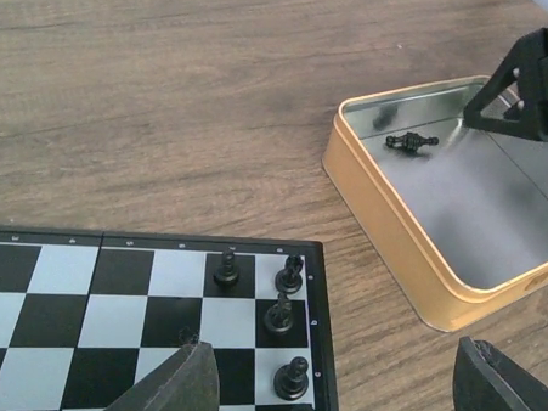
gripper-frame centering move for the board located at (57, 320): 15 cm to the left, 10 cm down
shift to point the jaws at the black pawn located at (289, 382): 3 cm to the left, 13 cm down
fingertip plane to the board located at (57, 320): 13 cm
